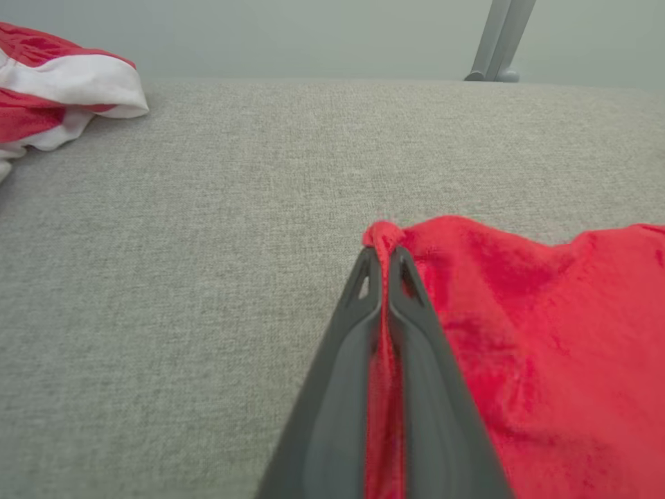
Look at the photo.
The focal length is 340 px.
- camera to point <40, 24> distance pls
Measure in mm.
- 453 mm.
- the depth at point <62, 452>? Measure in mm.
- 108 mm.
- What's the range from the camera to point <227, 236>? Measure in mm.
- 154 mm.
